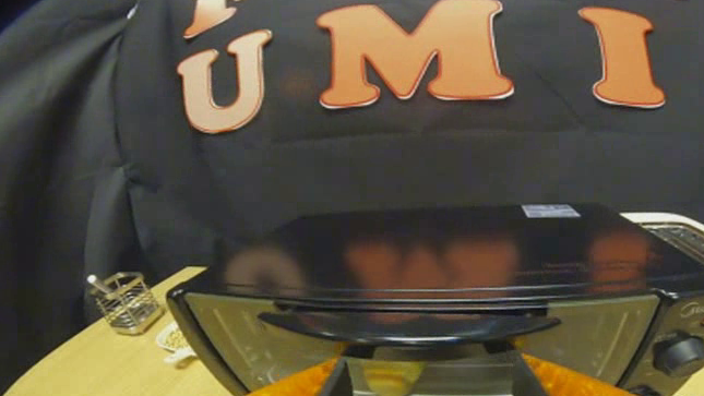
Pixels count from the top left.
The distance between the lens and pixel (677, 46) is 44.2cm.
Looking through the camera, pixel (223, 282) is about 22.2cm away.
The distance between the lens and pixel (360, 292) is 18.5cm.
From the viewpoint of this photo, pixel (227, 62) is 80.0cm away.
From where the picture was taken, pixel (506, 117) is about 62.6cm away.
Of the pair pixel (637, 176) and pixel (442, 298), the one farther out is pixel (637, 176).
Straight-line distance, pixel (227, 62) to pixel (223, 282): 77.0cm.
